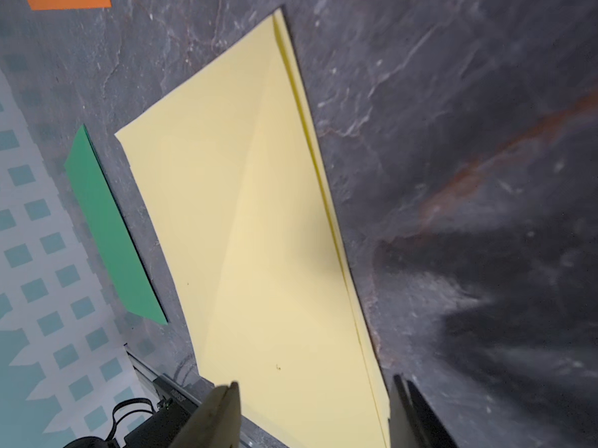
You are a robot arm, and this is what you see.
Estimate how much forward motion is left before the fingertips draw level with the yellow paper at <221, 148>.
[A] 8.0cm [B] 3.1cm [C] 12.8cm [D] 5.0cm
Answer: [A] 8.0cm
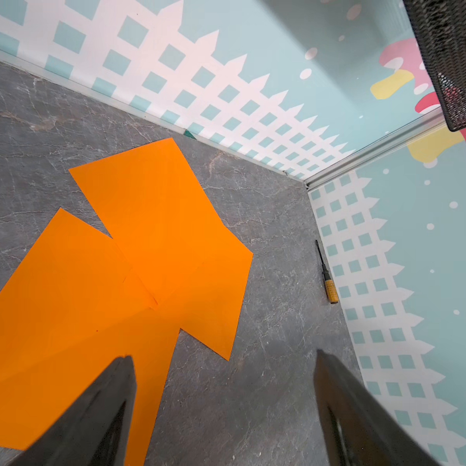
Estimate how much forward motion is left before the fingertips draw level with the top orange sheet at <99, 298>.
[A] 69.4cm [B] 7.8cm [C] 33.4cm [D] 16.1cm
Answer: [D] 16.1cm
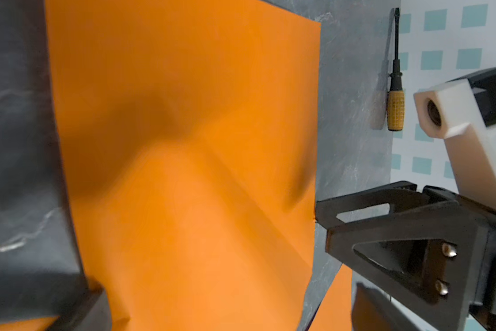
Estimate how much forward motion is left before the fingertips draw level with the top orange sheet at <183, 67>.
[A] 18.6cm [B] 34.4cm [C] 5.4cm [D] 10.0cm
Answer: [C] 5.4cm
